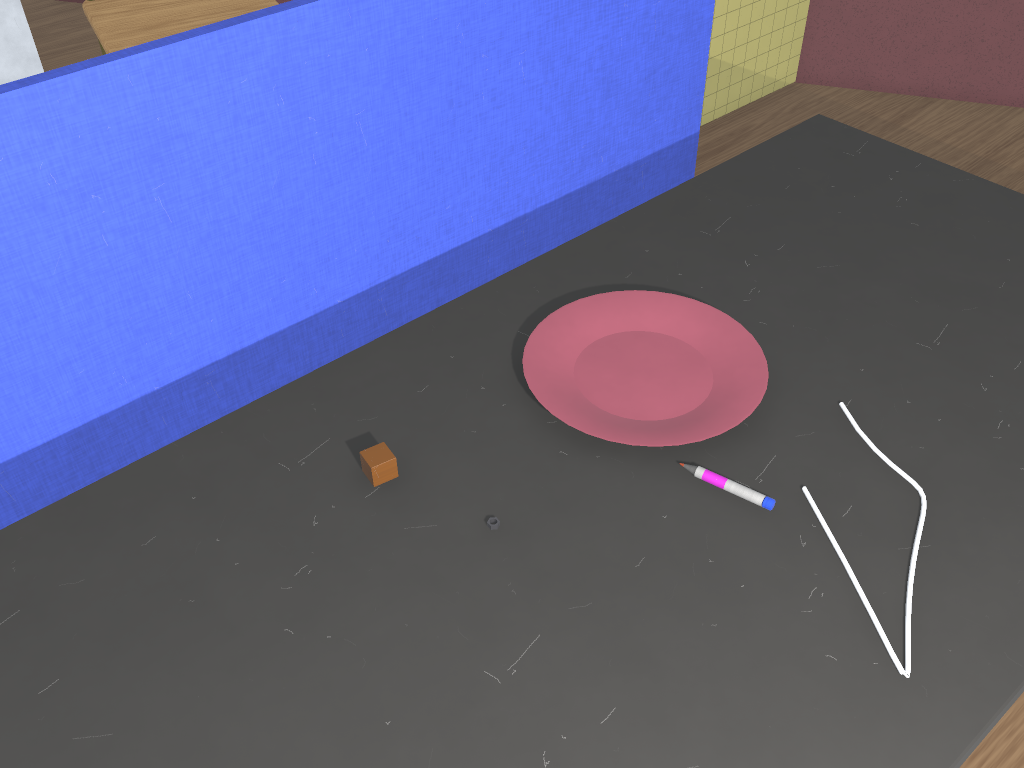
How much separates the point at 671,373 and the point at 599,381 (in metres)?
0.074

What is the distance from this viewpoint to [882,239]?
118.6cm

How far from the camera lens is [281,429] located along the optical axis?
3.118ft

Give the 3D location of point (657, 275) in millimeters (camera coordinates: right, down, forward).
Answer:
(166, -124, 1136)

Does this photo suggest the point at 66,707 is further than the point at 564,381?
No

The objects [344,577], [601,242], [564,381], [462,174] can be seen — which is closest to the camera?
[344,577]

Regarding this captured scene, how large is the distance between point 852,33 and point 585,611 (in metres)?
2.745

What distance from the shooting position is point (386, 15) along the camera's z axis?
1.127 m

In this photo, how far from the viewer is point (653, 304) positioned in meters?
1.069

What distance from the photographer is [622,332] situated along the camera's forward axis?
3.446 ft

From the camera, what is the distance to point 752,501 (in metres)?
0.866

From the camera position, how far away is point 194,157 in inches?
41.49

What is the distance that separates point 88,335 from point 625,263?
601 millimetres

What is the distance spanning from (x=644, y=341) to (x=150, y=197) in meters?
0.539

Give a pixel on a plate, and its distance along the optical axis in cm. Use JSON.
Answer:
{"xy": [645, 368], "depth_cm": 100.5}

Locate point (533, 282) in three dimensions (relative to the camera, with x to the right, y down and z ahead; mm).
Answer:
(24, -115, 1129)

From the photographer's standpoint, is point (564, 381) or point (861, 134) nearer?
point (564, 381)

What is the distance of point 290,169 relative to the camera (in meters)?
1.142
